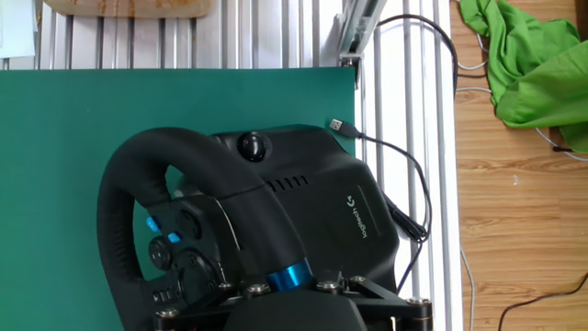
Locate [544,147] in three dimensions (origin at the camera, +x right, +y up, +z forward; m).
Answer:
(0.842, 0.081, 1.421)

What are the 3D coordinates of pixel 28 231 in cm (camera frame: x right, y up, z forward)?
(-33.4, -7.4, 51.7)

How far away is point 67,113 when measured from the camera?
528 millimetres

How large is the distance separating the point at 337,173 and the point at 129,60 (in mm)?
318

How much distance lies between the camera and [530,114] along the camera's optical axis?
1.361m

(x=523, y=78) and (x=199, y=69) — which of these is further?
(x=523, y=78)

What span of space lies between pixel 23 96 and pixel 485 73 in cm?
137.0

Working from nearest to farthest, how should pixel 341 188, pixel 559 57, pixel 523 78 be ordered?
pixel 341 188
pixel 559 57
pixel 523 78

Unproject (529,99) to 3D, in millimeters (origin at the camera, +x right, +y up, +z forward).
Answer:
(747, 230, 1341)

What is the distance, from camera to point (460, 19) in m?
1.446

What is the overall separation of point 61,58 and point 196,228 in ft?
1.318

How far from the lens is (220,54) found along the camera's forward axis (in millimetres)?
545

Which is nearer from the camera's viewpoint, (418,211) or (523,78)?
(418,211)

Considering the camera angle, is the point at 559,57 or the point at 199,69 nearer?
the point at 199,69

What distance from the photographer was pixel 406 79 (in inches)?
21.54

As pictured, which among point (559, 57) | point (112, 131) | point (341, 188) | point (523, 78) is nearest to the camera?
point (341, 188)

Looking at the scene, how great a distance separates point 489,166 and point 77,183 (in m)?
1.284

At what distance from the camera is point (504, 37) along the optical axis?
1.418 metres

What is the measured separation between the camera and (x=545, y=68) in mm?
1270

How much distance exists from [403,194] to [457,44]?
1103 mm

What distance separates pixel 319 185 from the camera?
0.411 meters

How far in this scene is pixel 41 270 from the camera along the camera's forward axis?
1.685ft

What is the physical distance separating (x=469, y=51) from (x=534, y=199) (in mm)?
548
